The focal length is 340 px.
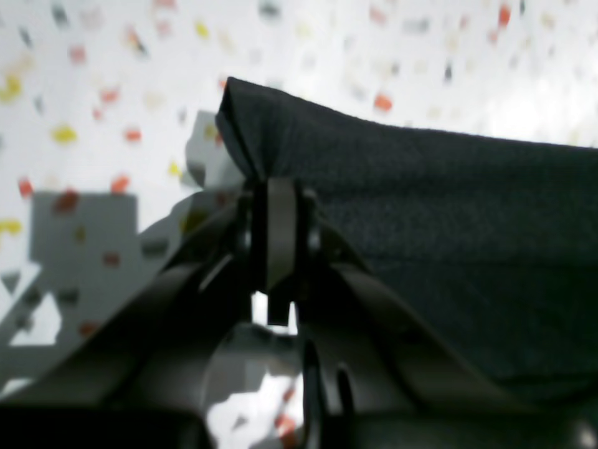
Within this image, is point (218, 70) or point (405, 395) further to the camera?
point (218, 70)

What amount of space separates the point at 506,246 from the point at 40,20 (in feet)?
0.878

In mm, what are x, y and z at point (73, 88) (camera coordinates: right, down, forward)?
(-114, -68, 162)

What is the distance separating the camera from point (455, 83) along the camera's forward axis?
206 millimetres

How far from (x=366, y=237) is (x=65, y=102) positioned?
16.1cm

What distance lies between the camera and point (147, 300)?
68mm

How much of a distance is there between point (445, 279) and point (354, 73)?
12.1cm

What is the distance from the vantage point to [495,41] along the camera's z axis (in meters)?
0.220

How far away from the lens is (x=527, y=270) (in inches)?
7.02

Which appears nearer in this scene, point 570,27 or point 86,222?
point 86,222

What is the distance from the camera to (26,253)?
0.139 metres

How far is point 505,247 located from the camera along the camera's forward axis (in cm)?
17.6

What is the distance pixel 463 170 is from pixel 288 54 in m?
0.112

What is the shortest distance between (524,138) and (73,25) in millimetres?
258

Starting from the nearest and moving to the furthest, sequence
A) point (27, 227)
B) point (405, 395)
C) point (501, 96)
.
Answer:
point (405, 395)
point (27, 227)
point (501, 96)

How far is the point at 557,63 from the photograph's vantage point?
0.226 meters

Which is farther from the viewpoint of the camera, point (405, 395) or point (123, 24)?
point (123, 24)

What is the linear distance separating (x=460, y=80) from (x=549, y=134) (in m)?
0.061

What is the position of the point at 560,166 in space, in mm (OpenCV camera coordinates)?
(138, -31, 190)

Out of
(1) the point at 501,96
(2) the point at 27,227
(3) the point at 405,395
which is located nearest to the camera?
(3) the point at 405,395

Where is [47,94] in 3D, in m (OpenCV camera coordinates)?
(-0.125, -0.065, 0.159)

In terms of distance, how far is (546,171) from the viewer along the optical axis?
0.187 meters

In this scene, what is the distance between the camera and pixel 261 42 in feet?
0.618
